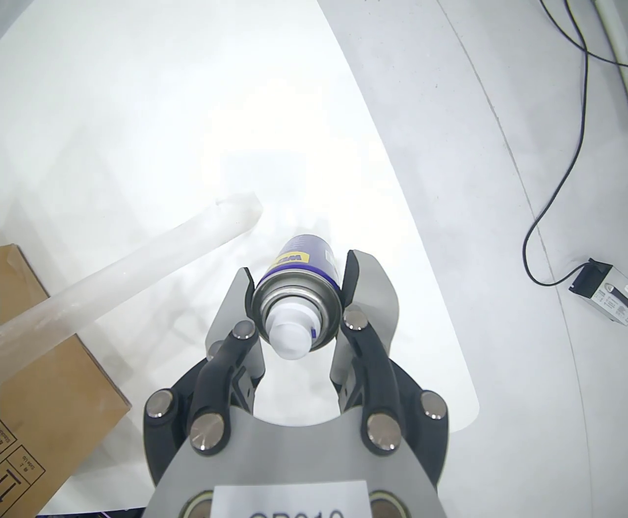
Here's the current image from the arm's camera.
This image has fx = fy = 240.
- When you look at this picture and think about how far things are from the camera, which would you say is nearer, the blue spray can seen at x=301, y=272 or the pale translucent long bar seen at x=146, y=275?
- The blue spray can
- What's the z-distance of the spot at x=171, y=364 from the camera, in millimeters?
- 264 millimeters
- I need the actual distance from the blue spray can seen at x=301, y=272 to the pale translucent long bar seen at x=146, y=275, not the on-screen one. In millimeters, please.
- 209 millimeters
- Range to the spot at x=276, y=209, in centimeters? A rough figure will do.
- 21 centimeters
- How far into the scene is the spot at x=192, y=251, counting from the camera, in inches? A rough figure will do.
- 9 inches
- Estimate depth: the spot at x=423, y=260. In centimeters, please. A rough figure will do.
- 21 centimeters
